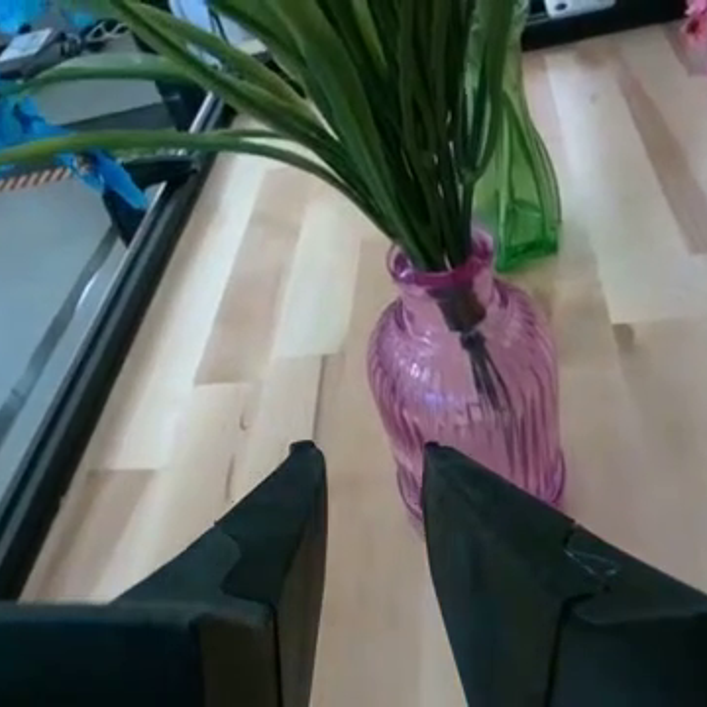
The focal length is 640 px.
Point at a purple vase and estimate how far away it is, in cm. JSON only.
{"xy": [462, 360], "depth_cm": 18.9}
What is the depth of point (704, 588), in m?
0.21
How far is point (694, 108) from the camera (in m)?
0.40
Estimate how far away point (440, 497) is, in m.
0.09
